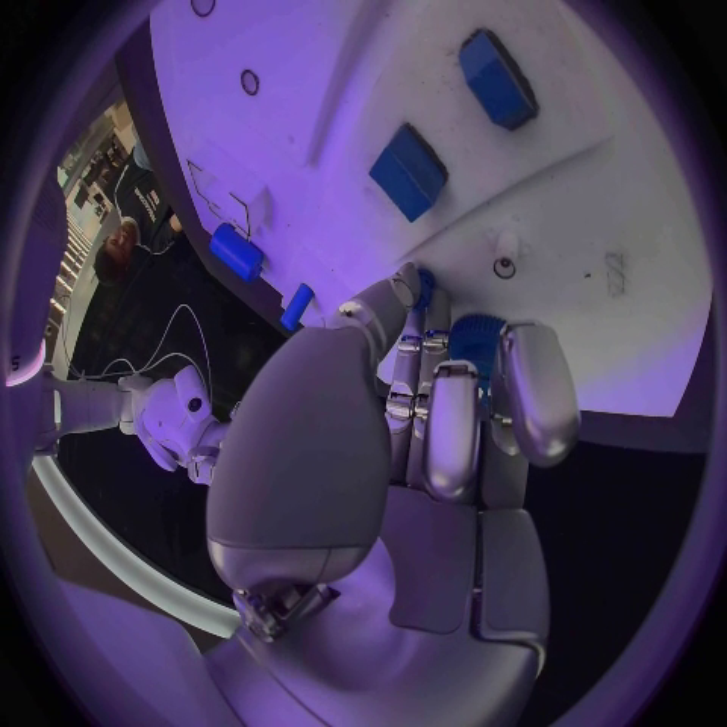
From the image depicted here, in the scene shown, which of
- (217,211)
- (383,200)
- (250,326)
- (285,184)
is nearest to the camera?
(383,200)

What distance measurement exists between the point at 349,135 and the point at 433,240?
5.8 centimetres

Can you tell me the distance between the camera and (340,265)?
154 mm

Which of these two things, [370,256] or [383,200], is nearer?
[383,200]

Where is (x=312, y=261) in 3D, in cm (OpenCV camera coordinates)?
(-4.6, -6.9, 16.1)

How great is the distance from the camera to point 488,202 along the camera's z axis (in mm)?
64

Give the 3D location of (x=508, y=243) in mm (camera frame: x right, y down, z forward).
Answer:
(60, -41, 68)

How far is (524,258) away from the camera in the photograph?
0.231ft

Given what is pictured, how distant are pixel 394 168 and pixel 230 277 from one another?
48.0 cm

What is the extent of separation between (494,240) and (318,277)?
13.9cm

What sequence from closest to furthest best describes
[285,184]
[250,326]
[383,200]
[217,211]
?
[383,200]
[285,184]
[217,211]
[250,326]

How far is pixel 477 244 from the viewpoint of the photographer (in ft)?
0.268

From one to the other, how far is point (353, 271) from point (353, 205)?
0.055m

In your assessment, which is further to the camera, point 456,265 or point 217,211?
point 217,211

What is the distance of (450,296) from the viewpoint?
4.69 inches

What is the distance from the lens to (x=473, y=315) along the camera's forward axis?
0.119 meters

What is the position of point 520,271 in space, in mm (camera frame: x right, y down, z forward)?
(74, -35, 77)

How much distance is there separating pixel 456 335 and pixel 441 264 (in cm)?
4.3

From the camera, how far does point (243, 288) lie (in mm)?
407

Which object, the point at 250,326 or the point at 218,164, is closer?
the point at 218,164

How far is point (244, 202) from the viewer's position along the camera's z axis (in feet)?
0.364

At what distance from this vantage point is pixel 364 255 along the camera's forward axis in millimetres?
129

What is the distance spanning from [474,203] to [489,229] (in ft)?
0.056
